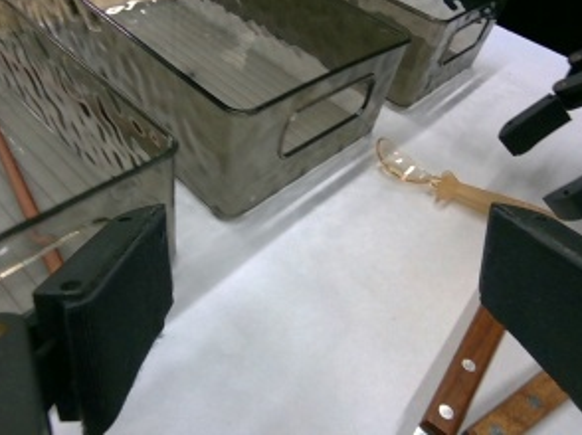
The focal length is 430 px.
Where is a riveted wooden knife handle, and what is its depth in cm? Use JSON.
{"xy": [446, 412], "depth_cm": 17.7}
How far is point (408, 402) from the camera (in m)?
0.191
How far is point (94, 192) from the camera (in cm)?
14.4
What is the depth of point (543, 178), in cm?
32.7
